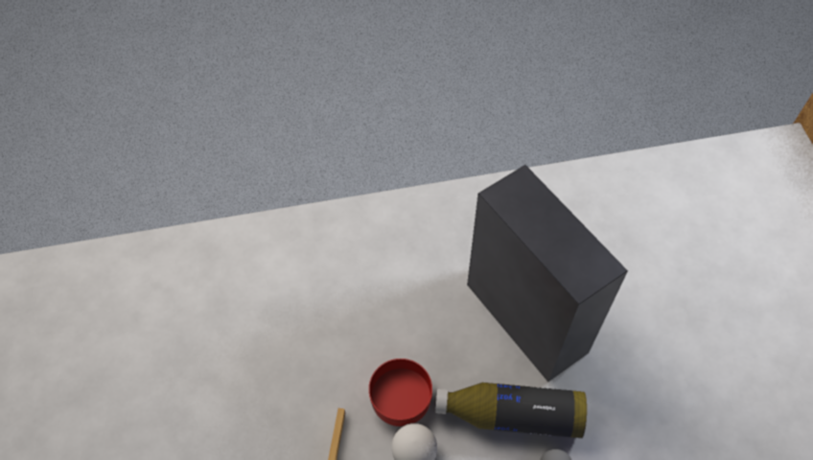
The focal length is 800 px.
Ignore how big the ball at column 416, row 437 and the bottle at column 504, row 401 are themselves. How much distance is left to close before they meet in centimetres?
2.3
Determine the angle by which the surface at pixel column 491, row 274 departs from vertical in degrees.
0
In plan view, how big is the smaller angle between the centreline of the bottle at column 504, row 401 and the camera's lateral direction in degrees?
6
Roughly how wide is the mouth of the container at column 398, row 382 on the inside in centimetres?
7.9
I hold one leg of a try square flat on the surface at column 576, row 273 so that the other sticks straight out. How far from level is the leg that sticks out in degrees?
90
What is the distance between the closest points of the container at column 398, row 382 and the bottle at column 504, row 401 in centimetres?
0.6
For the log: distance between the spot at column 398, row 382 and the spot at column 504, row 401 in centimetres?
15.0
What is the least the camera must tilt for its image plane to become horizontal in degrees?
31
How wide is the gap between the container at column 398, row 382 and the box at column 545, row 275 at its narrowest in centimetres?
12.9
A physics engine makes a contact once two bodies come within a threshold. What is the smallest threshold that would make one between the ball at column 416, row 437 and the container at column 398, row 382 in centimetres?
0.7
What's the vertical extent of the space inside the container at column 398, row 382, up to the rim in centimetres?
3.0
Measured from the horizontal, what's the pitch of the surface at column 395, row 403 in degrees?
0
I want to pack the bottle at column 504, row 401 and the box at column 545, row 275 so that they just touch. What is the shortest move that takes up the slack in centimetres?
2.1
